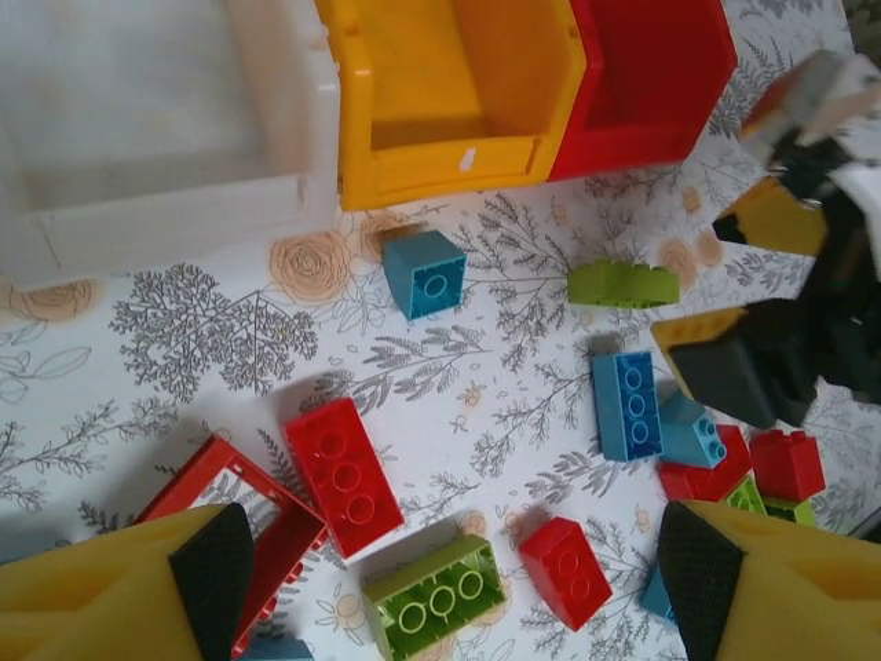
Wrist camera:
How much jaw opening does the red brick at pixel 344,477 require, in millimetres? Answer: 33 mm.
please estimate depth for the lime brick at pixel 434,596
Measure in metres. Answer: 0.257 m.
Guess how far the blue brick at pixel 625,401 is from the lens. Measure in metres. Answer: 0.319 m.
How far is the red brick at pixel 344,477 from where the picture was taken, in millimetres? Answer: 238 mm.
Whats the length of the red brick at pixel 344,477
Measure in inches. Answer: 2.6 in.
